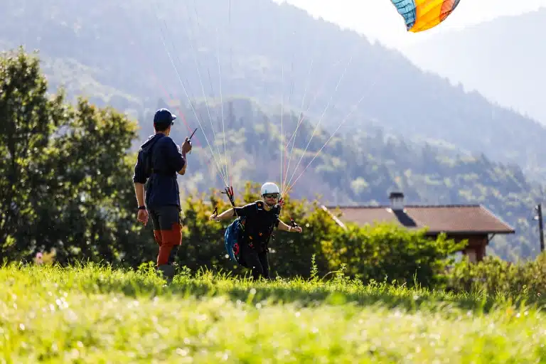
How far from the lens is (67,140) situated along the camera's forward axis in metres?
20.9

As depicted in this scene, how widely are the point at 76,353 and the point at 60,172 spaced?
663 inches

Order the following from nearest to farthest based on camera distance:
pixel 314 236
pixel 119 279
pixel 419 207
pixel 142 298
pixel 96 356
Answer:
pixel 96 356 < pixel 142 298 < pixel 119 279 < pixel 314 236 < pixel 419 207

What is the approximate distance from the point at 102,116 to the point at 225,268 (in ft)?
22.4

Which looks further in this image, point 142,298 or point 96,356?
point 142,298

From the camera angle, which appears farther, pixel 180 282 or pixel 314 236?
pixel 314 236

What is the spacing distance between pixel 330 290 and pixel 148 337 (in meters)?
3.85

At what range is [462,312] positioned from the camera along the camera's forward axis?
20.3 ft

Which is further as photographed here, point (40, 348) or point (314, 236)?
point (314, 236)

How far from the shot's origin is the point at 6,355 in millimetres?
4449

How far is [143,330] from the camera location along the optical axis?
4.80 meters

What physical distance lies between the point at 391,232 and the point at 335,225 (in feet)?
5.13

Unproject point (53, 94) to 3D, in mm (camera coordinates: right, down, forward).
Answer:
(-6602, -2621, 20797)

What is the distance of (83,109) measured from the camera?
2114 centimetres

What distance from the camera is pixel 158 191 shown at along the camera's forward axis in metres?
8.52

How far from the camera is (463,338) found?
16.1ft

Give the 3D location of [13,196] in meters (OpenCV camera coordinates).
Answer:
(-7.24, 0.41, 19.25)

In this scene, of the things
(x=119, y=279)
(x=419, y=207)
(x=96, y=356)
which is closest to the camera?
(x=96, y=356)

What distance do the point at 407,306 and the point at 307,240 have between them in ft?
38.3

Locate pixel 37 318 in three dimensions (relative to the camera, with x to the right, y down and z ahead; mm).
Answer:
(-1730, 1004, 5070)

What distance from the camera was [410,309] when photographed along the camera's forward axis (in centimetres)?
639

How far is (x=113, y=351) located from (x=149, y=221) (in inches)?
652

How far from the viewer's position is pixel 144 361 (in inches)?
168
